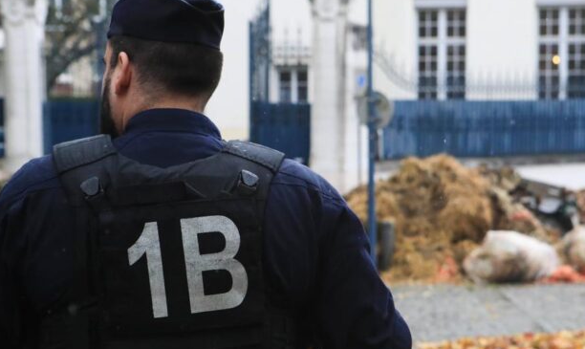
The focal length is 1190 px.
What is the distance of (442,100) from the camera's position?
21926 millimetres

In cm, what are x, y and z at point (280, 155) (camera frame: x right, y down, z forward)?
(-3, -4, 274)

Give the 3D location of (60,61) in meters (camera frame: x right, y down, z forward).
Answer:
(-4.19, -2.04, 21.73)

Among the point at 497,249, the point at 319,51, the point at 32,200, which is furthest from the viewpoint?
the point at 319,51

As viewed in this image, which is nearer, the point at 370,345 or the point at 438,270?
the point at 370,345

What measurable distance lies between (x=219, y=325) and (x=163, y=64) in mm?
601

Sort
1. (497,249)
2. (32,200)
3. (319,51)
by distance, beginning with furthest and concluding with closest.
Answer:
(319,51), (497,249), (32,200)

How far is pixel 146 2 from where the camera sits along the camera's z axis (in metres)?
2.72

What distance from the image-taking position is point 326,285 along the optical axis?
8.77ft

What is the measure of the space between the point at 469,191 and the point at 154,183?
13.9 meters

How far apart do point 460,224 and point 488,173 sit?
9.13 feet

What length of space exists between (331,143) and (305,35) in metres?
9.34

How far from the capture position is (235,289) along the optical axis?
2.60 metres

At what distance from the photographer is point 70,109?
21272 mm

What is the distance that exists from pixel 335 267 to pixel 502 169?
16281 mm

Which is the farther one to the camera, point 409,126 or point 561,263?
point 409,126

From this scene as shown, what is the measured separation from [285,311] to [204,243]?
25 cm

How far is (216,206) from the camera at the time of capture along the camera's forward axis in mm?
2612

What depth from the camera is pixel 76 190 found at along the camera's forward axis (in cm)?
261

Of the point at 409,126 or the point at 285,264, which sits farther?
the point at 409,126

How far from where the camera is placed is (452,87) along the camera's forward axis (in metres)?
22.7

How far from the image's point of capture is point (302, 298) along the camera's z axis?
2694 millimetres

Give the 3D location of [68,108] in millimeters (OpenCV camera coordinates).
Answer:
(-3969, -1168, 21273)
